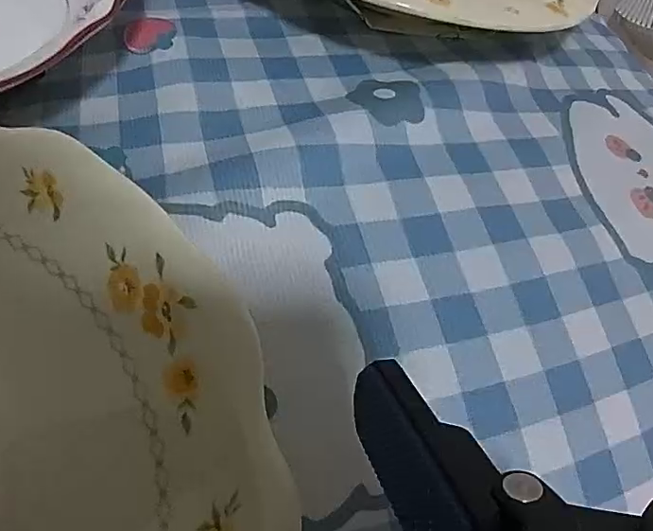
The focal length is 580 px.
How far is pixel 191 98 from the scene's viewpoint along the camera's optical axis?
20.3 cm

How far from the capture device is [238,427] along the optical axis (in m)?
0.109

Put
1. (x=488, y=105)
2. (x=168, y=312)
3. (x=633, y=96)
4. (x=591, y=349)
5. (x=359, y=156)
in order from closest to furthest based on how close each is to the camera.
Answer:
(x=168, y=312), (x=591, y=349), (x=359, y=156), (x=488, y=105), (x=633, y=96)

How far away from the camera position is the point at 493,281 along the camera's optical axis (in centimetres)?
18.0

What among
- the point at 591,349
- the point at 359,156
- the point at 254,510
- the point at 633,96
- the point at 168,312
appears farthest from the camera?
the point at 633,96

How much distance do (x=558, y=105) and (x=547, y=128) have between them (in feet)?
0.067

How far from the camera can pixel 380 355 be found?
160 millimetres

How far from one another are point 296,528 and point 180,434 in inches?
1.33

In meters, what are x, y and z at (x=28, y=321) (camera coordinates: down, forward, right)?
(0.015, 0.132, -0.073)

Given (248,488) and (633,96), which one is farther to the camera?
(633,96)

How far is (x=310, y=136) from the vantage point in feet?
0.646

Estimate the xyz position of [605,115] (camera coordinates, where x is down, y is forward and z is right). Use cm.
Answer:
(-6.3, 24.3, 13.3)

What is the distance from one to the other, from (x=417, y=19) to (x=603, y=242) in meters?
0.137

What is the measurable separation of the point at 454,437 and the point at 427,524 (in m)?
0.015

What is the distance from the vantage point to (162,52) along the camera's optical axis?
21.6 cm

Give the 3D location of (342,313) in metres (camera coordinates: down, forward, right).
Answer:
(0.014, 0.165, 0.005)

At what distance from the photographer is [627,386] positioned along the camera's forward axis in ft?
0.549

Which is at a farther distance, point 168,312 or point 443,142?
point 443,142

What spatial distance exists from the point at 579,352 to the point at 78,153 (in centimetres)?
15.8

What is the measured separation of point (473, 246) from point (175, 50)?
138 mm

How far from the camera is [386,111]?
210 mm

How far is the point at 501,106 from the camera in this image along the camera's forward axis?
9.03 inches
